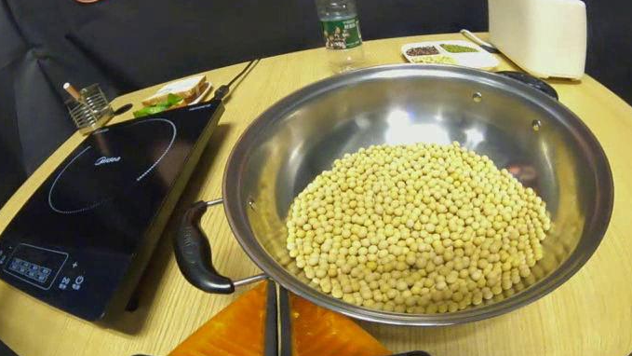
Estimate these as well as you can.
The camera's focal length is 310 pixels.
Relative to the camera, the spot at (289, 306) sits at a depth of 11.9 cm.
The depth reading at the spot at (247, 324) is 10.4 cm.
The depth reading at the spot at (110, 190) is 24.5 cm.
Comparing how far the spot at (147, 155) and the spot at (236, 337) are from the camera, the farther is the spot at (147, 155).
